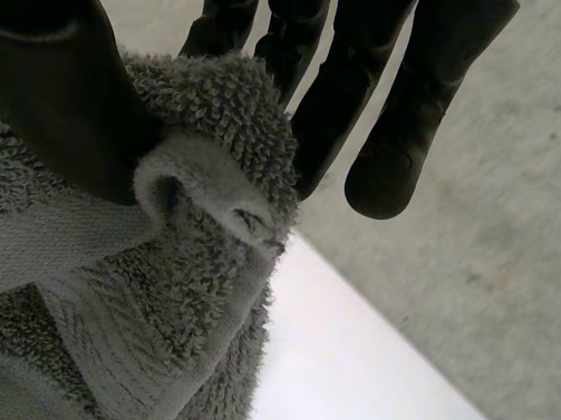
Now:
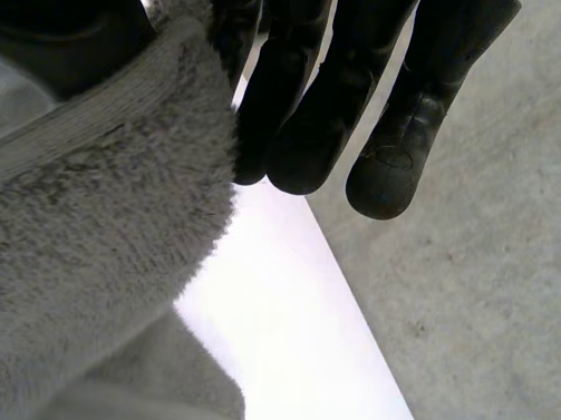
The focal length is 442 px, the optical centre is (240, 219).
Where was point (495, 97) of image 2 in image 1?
out of view
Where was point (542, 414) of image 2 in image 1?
[485, 214]
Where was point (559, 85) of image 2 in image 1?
out of view
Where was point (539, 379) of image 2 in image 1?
[470, 175]
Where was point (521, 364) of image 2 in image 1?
[446, 167]
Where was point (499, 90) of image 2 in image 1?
out of view
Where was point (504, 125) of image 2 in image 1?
out of view
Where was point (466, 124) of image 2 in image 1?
out of view
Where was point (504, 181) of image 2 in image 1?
out of view
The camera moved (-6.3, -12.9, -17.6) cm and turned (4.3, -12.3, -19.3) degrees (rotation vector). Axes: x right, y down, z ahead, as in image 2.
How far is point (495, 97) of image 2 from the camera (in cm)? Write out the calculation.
In image 1: out of view, so can't triangulate
Depth by eye ≈ 65.1 cm
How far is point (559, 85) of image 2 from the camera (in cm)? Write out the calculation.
In image 1: out of view, so can't triangulate
Depth by eye ≈ 60.4 cm
